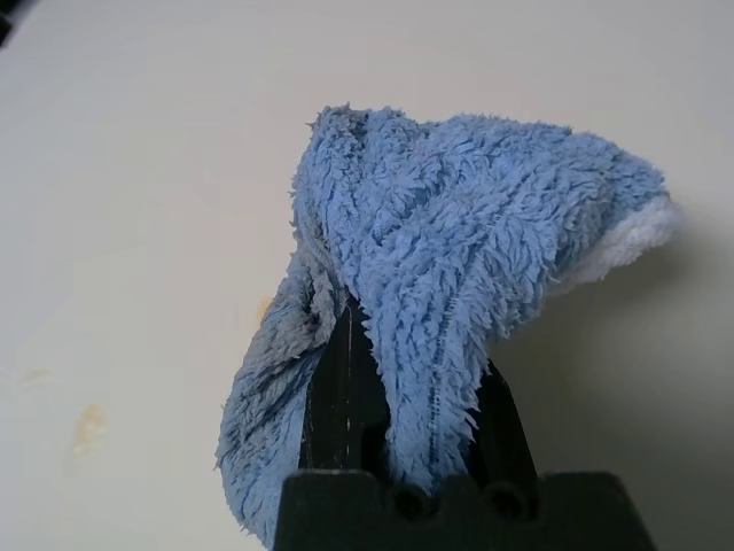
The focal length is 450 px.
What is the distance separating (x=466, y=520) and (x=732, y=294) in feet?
0.481

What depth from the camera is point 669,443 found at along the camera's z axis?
0.475ft

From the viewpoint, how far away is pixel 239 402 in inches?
4.15

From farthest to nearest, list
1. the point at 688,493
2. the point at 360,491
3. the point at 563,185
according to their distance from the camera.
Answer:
the point at 688,493, the point at 563,185, the point at 360,491

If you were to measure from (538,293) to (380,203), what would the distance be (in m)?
0.040

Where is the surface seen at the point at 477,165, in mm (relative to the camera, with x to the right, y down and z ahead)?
(26, -24, 98)

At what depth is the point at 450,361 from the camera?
0.276 feet

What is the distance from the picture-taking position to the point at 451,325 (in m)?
0.086

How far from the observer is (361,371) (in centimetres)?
9.1

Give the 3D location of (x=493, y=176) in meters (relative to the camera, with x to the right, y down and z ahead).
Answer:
(0.029, -0.021, 0.097)

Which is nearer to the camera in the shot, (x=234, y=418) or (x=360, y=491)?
(x=360, y=491)

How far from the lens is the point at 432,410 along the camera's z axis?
8.2 centimetres

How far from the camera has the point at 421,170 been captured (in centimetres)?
10.3

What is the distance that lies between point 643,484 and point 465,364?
0.106 metres

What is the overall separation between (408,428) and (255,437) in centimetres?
4.1

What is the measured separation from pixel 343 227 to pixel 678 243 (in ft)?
0.447

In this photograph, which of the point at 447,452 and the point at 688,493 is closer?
the point at 447,452

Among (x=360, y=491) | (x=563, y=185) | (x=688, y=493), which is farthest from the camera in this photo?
(x=688, y=493)

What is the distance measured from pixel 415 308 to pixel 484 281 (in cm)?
1.4

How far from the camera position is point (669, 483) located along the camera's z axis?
0.140 meters

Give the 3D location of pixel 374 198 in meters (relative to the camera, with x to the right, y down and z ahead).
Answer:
(0.003, -0.018, 0.108)

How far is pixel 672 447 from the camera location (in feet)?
0.471
